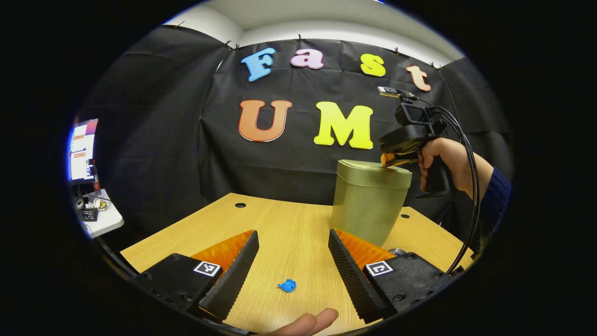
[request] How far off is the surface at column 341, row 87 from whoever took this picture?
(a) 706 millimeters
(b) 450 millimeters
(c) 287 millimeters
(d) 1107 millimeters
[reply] (a) 706 millimeters
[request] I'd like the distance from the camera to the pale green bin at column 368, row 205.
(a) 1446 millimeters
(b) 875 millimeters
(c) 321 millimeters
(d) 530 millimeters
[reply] (c) 321 millimeters
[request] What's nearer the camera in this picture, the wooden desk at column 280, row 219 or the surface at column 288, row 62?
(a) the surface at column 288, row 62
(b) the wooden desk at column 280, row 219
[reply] (b) the wooden desk at column 280, row 219
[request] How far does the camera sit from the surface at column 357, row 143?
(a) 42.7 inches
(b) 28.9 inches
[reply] (b) 28.9 inches
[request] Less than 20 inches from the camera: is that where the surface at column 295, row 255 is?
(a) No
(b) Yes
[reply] (b) Yes
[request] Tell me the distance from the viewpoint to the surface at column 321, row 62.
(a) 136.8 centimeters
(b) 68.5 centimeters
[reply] (b) 68.5 centimeters
